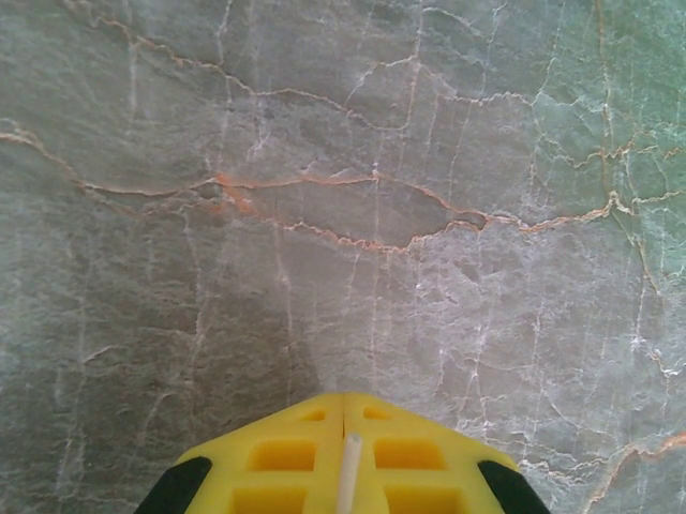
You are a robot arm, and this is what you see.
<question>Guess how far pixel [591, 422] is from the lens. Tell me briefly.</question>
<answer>14.5 cm from the camera.</answer>
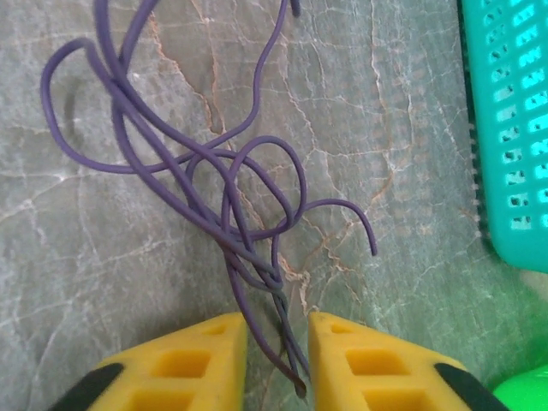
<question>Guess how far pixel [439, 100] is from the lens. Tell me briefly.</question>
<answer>17.1 cm from the camera.</answer>
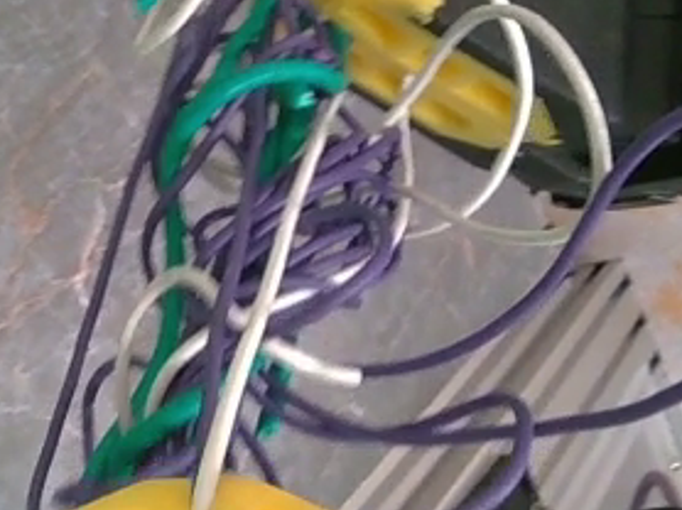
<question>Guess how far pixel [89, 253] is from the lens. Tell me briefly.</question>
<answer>33.1 cm from the camera.</answer>
